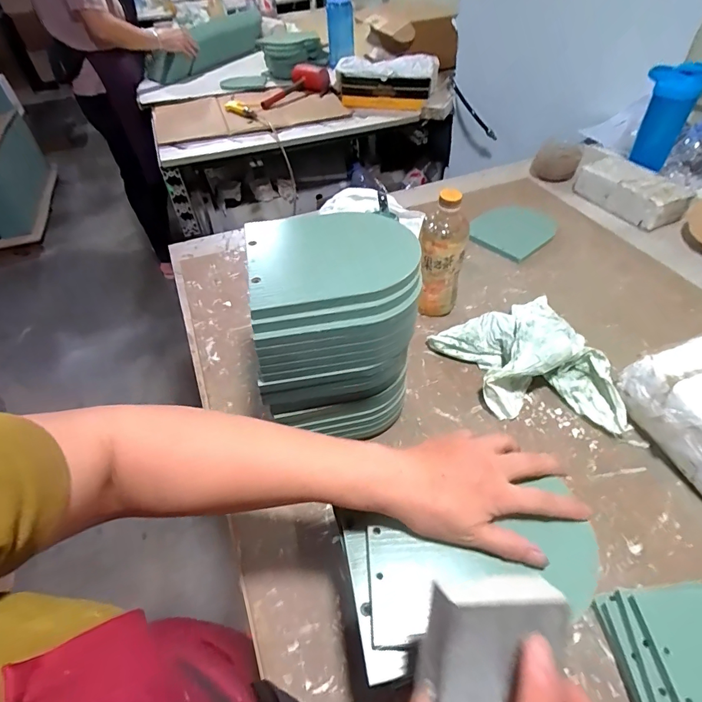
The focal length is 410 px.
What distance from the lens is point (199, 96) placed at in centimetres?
167.5

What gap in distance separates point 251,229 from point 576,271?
619mm

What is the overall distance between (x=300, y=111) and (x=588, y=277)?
1312 mm

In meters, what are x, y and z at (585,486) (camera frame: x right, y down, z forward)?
(0.274, 0.159, 0.484)

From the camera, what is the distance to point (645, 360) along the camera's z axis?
0.489 m

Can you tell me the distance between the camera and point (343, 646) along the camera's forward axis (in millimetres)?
383

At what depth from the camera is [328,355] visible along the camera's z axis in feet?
1.312

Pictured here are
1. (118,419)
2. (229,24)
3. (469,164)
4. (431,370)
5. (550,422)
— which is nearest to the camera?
(118,419)

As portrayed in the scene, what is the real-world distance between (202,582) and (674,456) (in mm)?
1332

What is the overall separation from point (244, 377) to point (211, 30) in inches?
81.71

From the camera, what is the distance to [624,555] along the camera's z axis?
43.1cm

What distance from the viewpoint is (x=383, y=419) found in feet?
1.692

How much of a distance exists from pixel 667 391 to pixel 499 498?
0.978 feet

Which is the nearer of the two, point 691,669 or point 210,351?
point 691,669

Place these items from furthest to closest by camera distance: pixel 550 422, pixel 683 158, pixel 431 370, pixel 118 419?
1. pixel 683 158
2. pixel 431 370
3. pixel 550 422
4. pixel 118 419

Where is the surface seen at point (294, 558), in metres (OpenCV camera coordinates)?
(-0.061, 0.222, 0.441)

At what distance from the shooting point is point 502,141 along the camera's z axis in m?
1.414

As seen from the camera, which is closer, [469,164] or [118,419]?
[118,419]

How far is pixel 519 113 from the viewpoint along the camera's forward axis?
4.387ft

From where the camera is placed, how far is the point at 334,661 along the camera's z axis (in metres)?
0.376

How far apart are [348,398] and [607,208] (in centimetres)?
80.8

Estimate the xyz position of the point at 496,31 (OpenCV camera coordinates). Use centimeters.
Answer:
(41.4, -91.1, 117.7)

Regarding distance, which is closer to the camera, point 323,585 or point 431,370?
point 323,585
